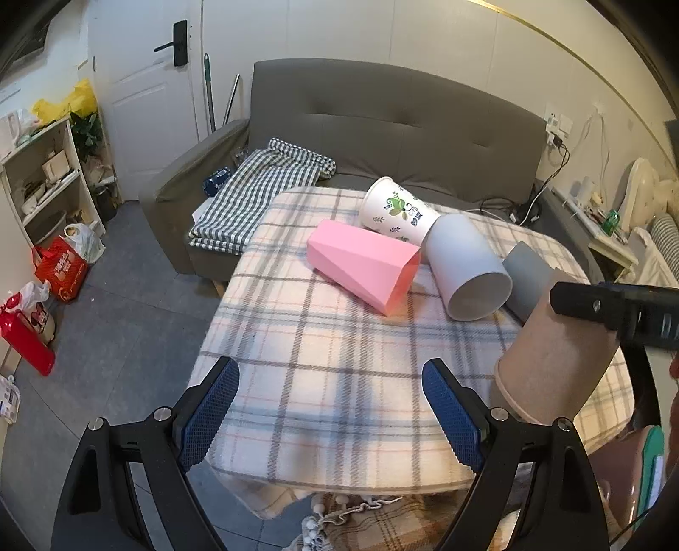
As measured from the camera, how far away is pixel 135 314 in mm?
815

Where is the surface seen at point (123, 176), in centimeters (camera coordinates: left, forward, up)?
(138.3, 120.7, 76.3)

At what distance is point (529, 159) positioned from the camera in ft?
2.28

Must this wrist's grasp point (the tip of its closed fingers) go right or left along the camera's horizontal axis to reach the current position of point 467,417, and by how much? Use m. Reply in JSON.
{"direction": "right", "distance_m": 0.043}

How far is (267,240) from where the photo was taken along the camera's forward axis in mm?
298

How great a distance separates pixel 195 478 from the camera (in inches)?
19.65

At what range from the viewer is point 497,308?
226mm

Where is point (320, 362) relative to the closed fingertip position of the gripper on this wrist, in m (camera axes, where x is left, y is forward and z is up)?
(0.007, 0.072, -0.023)

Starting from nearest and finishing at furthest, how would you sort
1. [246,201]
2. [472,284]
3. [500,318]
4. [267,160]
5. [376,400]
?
[376,400], [472,284], [500,318], [246,201], [267,160]

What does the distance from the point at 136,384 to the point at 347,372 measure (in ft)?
2.71

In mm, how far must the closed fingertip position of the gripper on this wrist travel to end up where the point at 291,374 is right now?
76

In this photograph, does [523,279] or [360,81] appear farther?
[360,81]

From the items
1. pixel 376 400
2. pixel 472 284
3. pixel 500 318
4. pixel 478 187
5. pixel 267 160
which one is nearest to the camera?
pixel 376 400

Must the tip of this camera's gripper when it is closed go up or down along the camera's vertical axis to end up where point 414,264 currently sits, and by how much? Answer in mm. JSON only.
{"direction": "up", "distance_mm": 60}

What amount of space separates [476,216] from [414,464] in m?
0.40

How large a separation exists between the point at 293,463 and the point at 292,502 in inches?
5.04

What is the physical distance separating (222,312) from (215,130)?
1054 millimetres

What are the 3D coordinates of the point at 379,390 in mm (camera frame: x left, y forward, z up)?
(-38, 189, -77)

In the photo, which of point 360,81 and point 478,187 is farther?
point 478,187

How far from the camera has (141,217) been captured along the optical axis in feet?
4.07

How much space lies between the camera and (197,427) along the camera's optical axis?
0.209 ft

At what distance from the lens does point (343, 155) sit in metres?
0.86

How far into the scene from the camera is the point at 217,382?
83 mm

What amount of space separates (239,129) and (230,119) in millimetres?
162

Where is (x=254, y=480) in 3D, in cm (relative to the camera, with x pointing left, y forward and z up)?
(5.2, 14.0, -13.1)

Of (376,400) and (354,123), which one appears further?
(354,123)

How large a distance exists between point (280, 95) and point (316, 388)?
98.9 cm
